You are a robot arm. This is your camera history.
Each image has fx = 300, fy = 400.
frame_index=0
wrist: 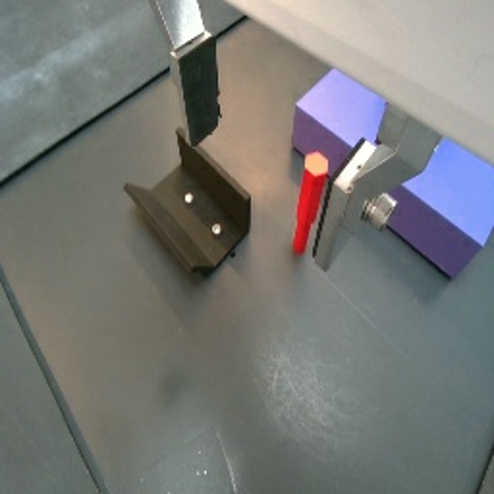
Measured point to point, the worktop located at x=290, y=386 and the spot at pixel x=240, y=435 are 56 mm apart.
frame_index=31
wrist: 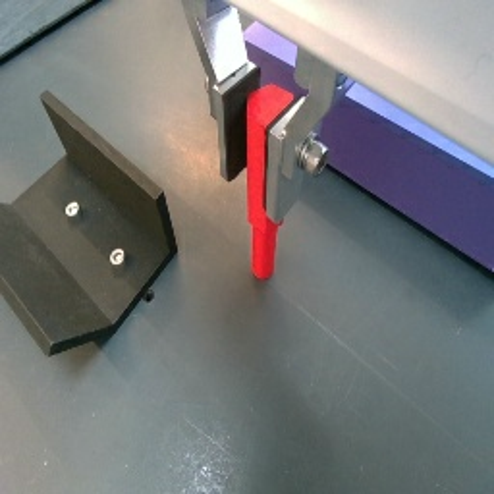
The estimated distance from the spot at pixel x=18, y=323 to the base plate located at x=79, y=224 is 61 mm.
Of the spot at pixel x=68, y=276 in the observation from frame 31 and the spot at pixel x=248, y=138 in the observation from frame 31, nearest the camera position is the spot at pixel x=248, y=138 in the observation from frame 31.
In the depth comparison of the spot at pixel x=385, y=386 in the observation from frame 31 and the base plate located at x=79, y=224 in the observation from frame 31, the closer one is the spot at pixel x=385, y=386 in the observation from frame 31.
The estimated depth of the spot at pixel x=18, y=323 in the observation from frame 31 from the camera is 192 mm.
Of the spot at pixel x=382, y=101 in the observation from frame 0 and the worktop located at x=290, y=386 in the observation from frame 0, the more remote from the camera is the spot at pixel x=382, y=101 in the observation from frame 0.
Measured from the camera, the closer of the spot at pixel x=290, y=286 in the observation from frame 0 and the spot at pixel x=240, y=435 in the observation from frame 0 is the spot at pixel x=240, y=435 in the observation from frame 0.
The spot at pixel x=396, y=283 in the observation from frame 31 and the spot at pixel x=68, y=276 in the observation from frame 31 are 218 mm apart.
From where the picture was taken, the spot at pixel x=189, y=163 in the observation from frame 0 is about 374 mm away.
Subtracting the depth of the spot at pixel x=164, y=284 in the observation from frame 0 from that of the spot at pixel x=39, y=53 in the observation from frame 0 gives 72 mm.
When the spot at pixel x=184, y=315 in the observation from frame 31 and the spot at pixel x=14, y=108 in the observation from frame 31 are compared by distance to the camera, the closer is the spot at pixel x=184, y=315 in the observation from frame 31.
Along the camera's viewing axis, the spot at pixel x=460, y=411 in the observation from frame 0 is 270 mm out.
